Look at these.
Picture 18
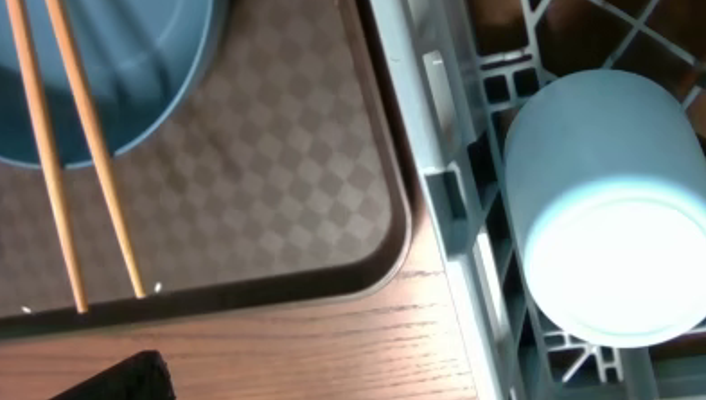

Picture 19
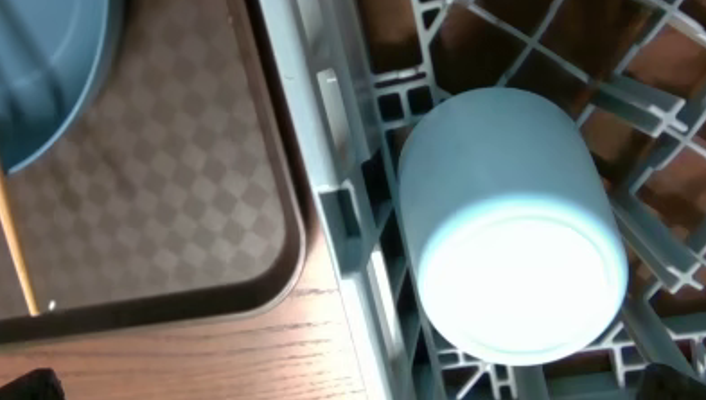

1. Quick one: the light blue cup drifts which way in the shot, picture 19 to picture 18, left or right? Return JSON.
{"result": "right"}
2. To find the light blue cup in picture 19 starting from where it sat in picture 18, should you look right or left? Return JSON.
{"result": "left"}
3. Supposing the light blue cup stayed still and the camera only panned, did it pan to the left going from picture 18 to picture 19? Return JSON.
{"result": "no"}
